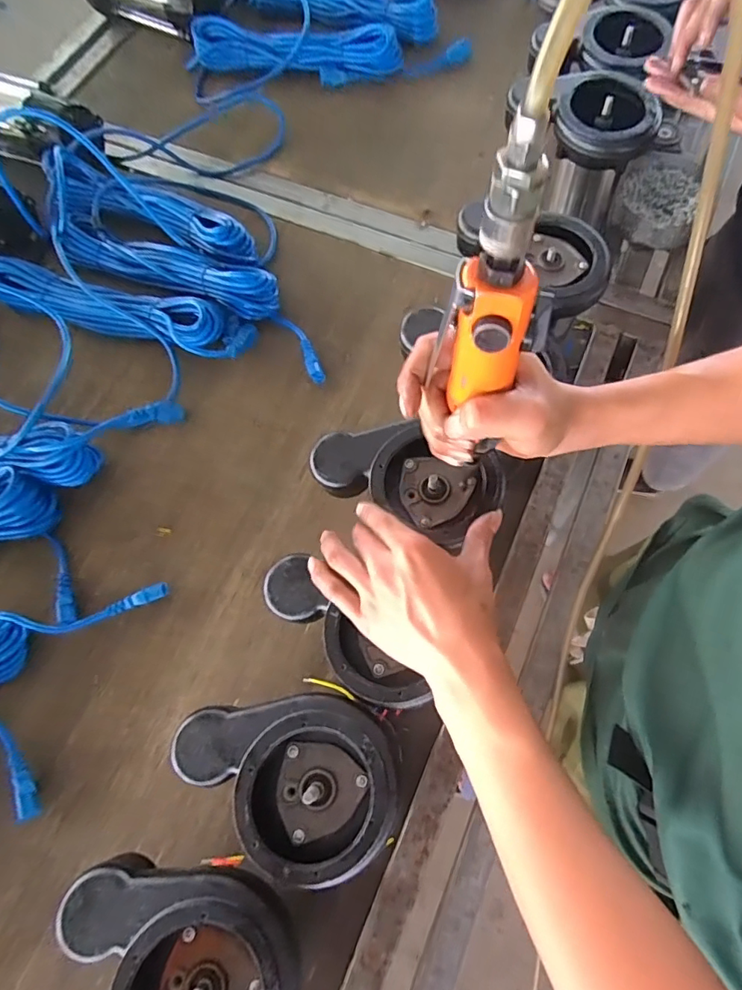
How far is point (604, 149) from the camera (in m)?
0.567
